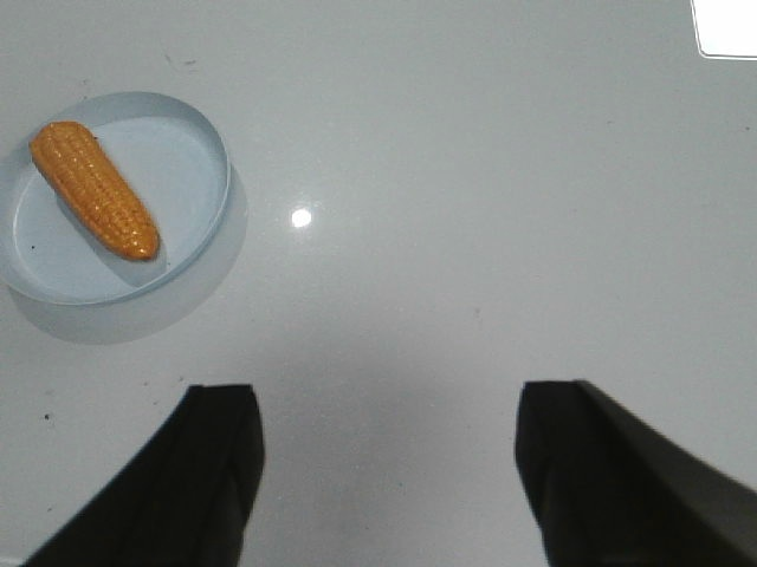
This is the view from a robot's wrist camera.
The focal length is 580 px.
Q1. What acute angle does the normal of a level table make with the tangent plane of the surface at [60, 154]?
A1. Roughly 84 degrees.

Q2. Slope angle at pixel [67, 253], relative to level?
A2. Roughly 1 degree.

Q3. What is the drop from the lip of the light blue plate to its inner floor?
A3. Roughly 1.4 centimeters.

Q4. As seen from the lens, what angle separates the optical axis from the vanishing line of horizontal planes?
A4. Roughly 66 degrees.

